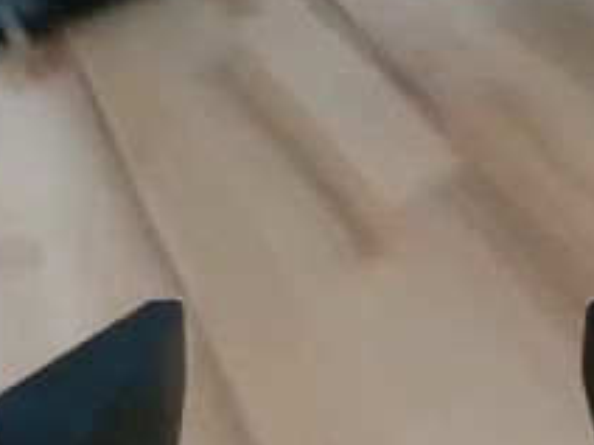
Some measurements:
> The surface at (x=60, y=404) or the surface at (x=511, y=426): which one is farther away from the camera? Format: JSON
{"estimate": "surface at (x=511, y=426)"}
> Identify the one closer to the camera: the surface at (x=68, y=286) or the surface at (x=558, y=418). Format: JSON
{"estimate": "surface at (x=558, y=418)"}
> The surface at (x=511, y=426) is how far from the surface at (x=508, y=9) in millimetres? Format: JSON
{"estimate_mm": 258}
